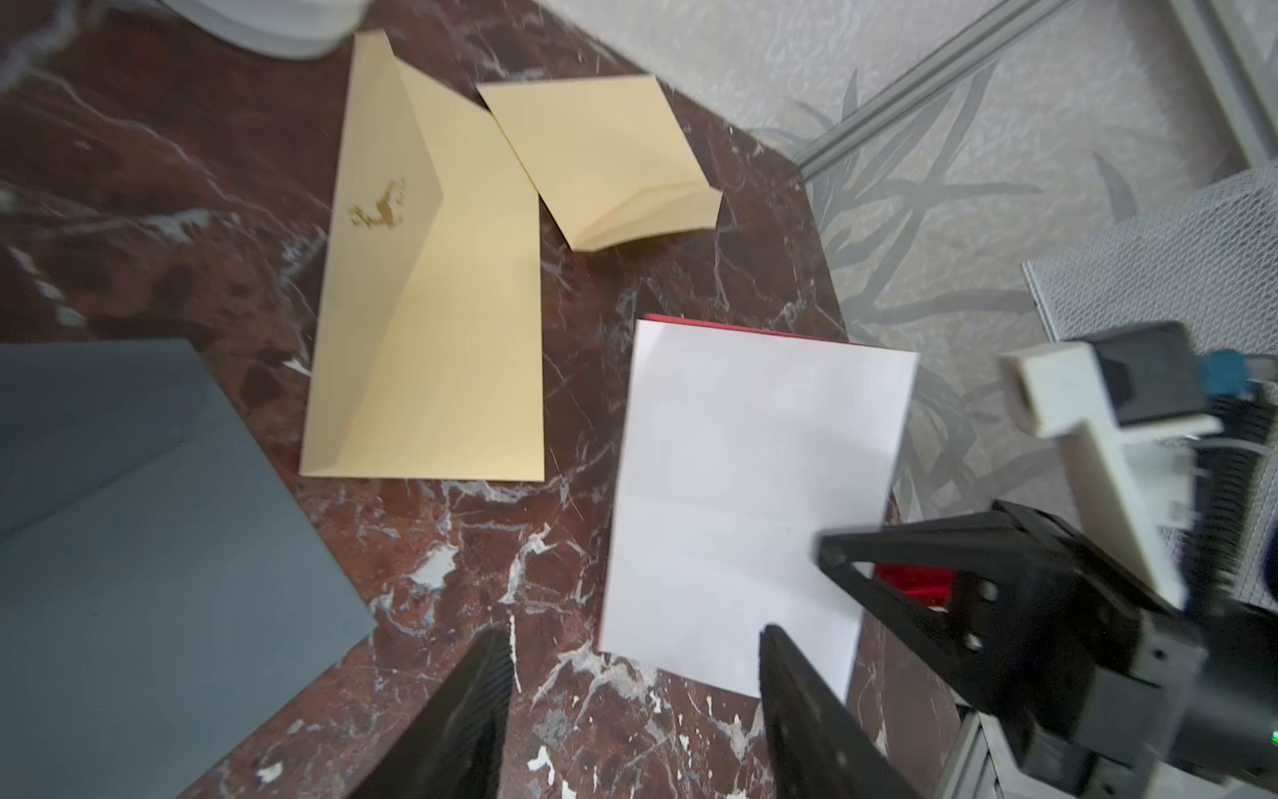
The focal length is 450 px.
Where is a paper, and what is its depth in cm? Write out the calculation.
Location: (748, 498)
Edge pixels: (732, 691), (778, 336)
Apparent span = sqrt((778 - 732)^2 + (691 - 336)^2) = 358 px
Actual span: about 16.7 cm
Depth = focal length * actual span / apparent span = 450 * 16.7 / 358 = 21.0 cm
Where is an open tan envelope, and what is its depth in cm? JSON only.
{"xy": [427, 332], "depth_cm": 22.7}
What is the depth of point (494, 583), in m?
0.22
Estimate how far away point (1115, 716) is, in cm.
13.9
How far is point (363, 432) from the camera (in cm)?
19.6
